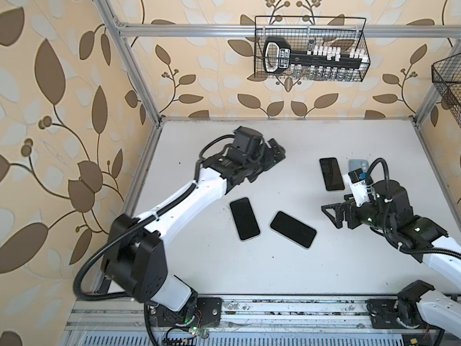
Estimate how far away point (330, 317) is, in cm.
75.5
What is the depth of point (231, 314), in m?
0.762
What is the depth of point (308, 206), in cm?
92.6
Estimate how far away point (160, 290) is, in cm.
48.2
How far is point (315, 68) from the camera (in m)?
0.881
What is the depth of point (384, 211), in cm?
61.9
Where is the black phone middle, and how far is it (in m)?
(285, 223), 0.923 m
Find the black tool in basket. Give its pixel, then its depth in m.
(278, 58), 0.853 m
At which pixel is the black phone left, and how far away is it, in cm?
(247, 222), 91.7 cm
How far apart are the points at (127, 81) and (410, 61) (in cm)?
108.2
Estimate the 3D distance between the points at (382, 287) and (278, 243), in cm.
33.1
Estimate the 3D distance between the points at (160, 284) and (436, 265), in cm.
51.1
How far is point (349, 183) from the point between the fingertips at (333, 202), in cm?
11.0
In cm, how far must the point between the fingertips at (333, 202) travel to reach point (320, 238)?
16.4
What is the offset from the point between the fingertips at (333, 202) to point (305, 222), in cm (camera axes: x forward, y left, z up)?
12.2, 6.6, -9.1
